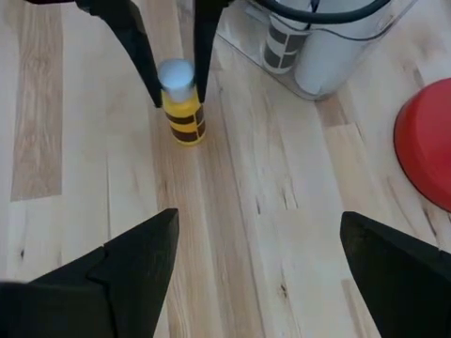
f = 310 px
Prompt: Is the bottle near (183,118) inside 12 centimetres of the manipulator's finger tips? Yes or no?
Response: No

